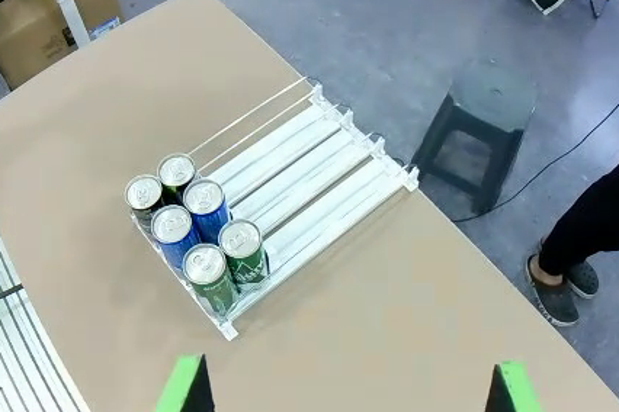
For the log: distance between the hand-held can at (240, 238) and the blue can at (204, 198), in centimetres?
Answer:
Roughly 7.4 centimetres
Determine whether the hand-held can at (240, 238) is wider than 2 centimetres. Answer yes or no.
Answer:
Yes
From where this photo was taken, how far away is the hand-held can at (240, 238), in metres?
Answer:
Roughly 0.615 metres
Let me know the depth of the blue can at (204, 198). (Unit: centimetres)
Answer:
Roughly 63.6 centimetres
